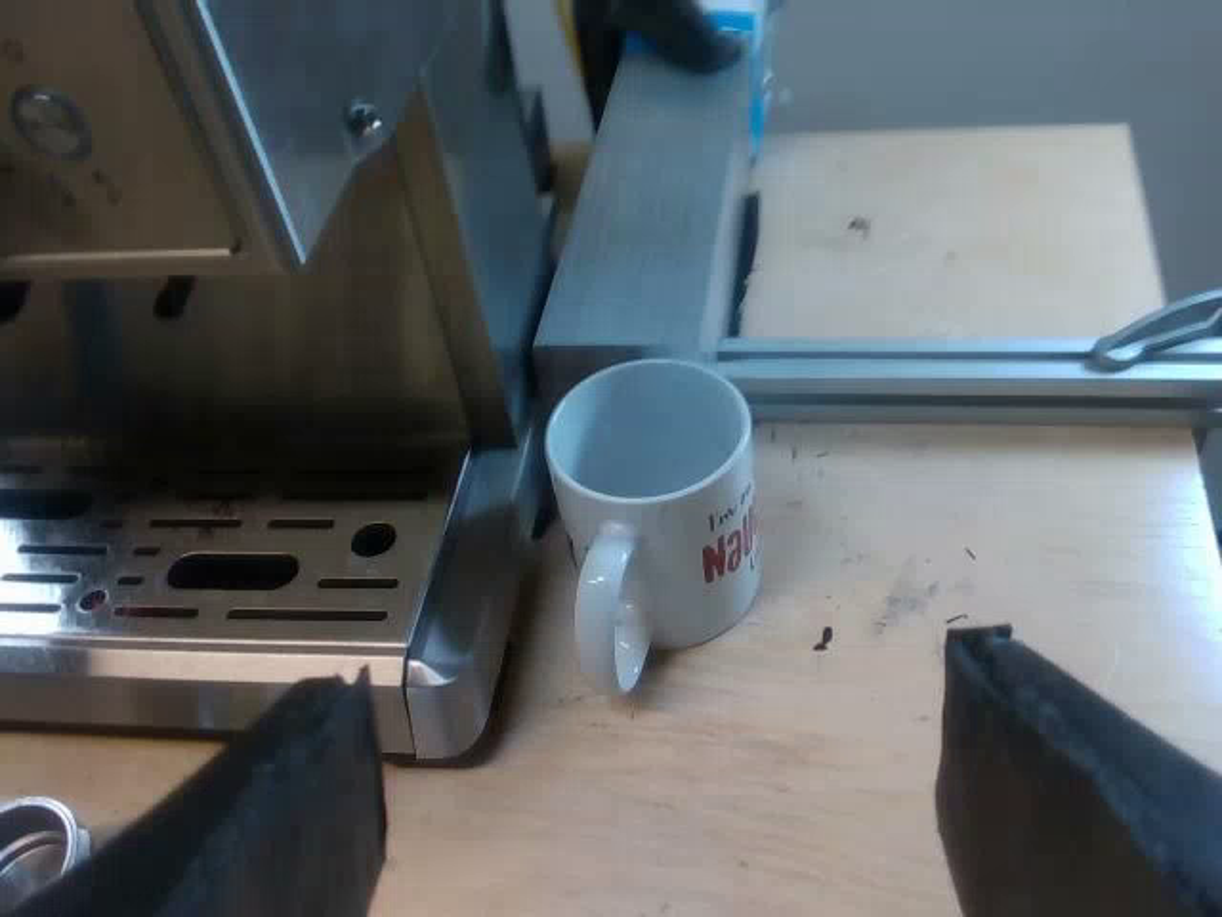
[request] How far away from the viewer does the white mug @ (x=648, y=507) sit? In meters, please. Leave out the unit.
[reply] 0.433
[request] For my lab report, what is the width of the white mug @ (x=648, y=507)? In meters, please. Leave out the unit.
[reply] 0.074
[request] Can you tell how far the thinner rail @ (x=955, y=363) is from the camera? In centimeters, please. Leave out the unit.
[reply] 55.1
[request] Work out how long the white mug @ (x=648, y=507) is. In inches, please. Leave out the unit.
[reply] 4.8
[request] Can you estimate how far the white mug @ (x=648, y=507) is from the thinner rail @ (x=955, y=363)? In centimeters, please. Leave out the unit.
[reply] 20.0
